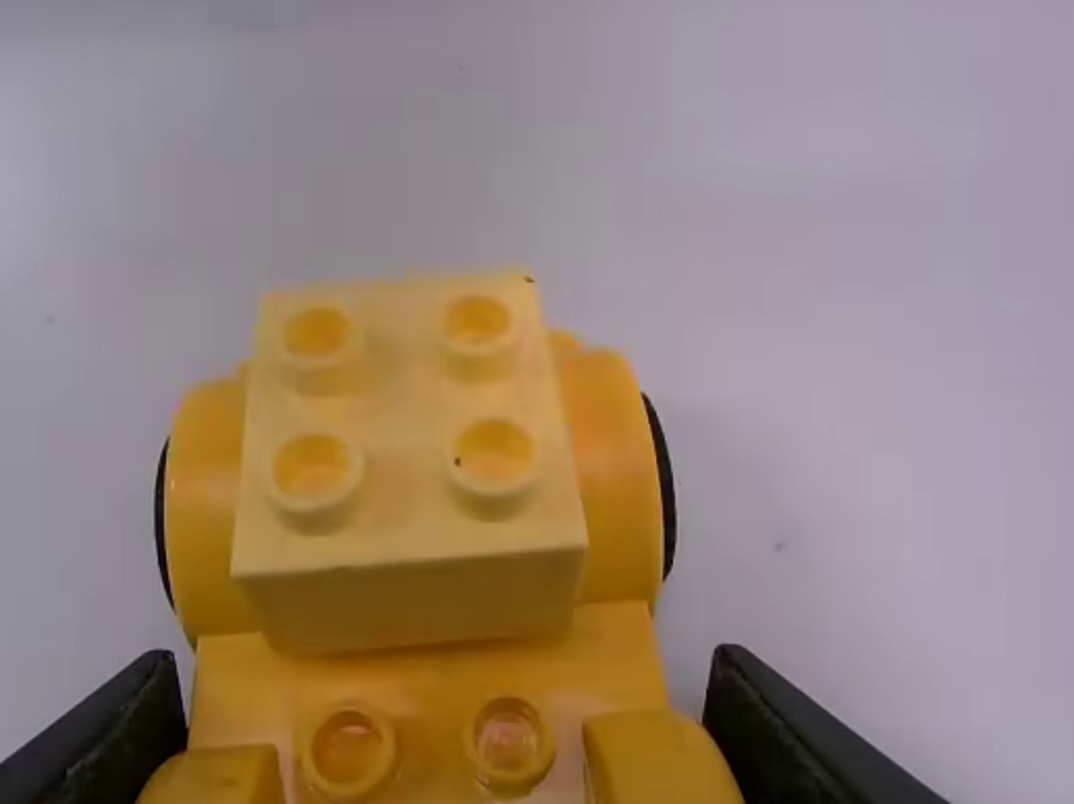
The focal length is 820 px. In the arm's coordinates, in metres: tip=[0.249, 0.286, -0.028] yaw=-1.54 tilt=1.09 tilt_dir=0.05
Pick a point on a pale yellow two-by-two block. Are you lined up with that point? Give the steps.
Pale yellow two-by-two block: at (408, 433)
Going straight down, the gripper lands at: (448, 698)
Gap right in the picture ≈ -0.002 m
Gap up in the picture ≈ 0.018 m
Picture right, in the arm's axes = (cos(yaw), sin(yaw)) = (cos(-1.54), sin(-1.54)) = (0.031, -1.000)
Picture up, in the arm's axes = (-sin(yaw), cos(yaw)) = (1.000, 0.031)
Move = gap right × picture right + gap up × picture up = -0.002 × (0.031, -1.000) + 0.018 × (1.000, 0.031) = (0.018, 0.003) m
Target = tip + move = (0.249, 0.286) + (0.018, 0.003) = (0.267, 0.289) m
Length of the move = √(0.018² + 0.003²) = 0.018 m
Lined up (within 0.02 m)? 0.018 < 0.02, so yes
